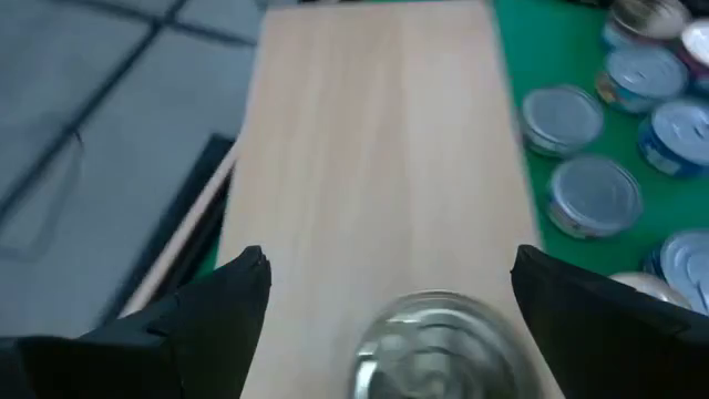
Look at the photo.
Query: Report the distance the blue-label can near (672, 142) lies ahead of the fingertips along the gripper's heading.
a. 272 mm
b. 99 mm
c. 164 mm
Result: a
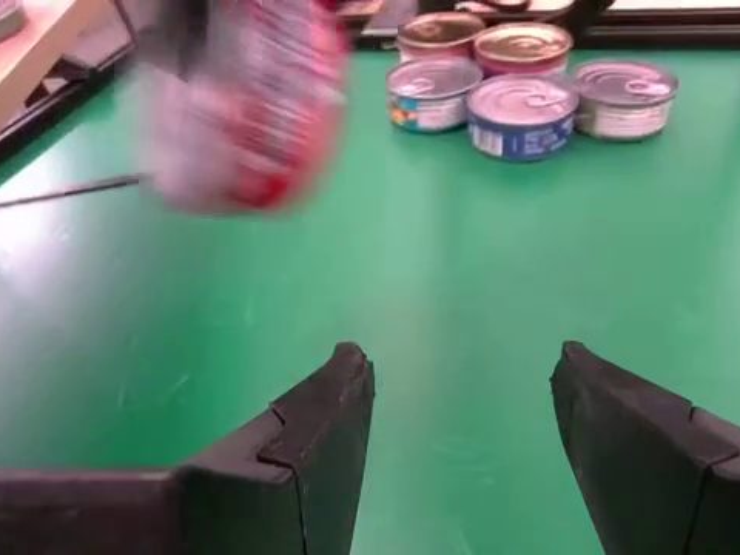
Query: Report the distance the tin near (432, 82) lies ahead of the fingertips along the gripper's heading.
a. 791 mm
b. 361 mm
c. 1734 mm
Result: b
